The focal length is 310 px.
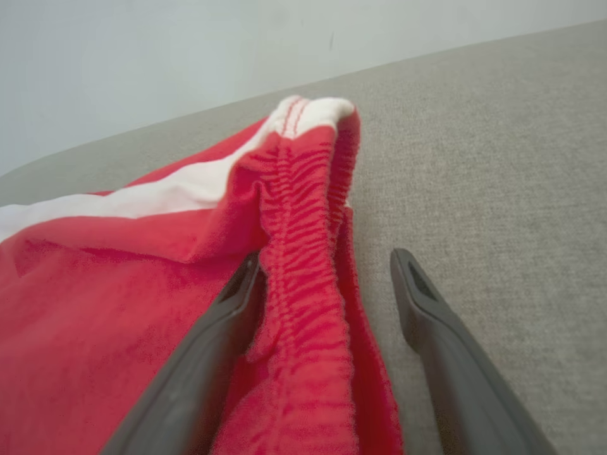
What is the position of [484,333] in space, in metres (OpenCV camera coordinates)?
(0.057, 0.033, 0.089)

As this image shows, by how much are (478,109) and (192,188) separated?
6.40 inches

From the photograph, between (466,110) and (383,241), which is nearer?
(383,241)

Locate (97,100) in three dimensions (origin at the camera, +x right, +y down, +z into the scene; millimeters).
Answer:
(-376, -233, 627)

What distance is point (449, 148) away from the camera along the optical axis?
0.515 feet

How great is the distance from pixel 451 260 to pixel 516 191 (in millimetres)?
45

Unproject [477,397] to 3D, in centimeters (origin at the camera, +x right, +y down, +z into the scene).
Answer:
(3.4, 3.3, 5.4)

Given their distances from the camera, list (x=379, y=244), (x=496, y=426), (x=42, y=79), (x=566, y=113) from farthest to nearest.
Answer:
(x=42, y=79) → (x=566, y=113) → (x=379, y=244) → (x=496, y=426)

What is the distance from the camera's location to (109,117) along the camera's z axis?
64.6 cm

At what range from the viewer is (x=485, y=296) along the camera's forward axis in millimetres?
97

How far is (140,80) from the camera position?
585mm

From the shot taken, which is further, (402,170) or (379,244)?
(402,170)

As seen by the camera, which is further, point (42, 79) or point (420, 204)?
point (42, 79)

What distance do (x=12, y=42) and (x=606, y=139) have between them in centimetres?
83.3

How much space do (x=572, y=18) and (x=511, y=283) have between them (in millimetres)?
501

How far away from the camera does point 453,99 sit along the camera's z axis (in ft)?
0.635

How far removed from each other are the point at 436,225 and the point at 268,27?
479 millimetres

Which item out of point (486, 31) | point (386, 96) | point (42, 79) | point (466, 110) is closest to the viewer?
point (466, 110)

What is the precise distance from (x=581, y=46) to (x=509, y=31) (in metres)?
0.266

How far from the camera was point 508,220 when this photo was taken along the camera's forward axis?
114 millimetres

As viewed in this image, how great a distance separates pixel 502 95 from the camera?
18.0 cm

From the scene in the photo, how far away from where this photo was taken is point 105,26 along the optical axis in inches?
21.21

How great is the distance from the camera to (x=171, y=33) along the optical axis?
524 millimetres
